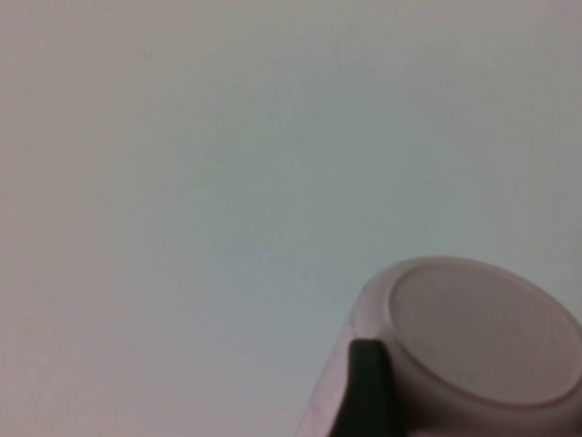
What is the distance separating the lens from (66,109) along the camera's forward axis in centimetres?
37.3

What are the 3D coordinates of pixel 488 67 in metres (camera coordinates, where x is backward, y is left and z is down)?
(-0.408, -0.139, -0.107)

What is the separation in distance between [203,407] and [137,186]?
0.539 feet

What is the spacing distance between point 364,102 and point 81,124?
0.625 ft

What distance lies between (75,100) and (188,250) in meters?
0.12

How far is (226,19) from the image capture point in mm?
376

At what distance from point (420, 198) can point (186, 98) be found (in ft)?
0.59

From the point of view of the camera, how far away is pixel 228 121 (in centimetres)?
38.2

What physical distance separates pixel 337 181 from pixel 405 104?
7.2 centimetres

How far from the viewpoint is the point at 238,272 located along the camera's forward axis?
0.40 metres

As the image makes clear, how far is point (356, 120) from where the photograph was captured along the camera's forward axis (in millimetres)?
397

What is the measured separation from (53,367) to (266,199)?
0.615 feet

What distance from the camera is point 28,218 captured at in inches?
15.05

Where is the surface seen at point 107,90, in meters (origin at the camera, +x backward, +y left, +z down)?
(-0.373, 0.119, -0.083)

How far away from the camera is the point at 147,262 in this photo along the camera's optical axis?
0.39m

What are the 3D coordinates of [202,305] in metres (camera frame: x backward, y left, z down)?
(-0.398, 0.062, 0.061)

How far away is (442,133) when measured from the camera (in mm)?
410

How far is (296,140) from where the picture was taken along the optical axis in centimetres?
39.0
